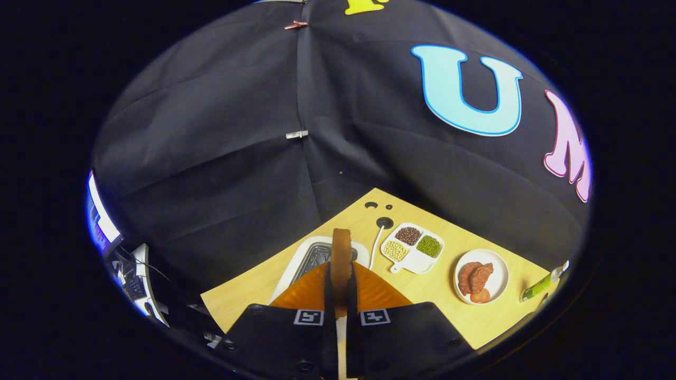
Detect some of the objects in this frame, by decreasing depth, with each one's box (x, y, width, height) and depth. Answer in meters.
- white divided plate: [380, 223, 65, 51]; 0.381 m
- brown cooked meat: [458, 262, 25, 34]; 0.291 m

